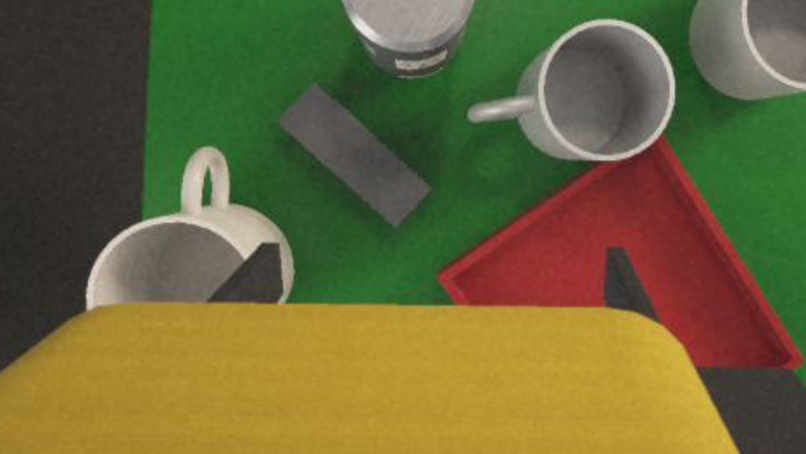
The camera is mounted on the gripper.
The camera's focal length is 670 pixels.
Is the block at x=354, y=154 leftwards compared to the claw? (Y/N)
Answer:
Y
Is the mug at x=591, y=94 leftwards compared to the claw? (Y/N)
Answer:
N
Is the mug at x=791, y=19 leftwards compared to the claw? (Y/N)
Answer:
N
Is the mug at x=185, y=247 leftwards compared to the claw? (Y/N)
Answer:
Y
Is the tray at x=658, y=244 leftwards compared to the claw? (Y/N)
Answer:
N
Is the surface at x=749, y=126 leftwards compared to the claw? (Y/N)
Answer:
N
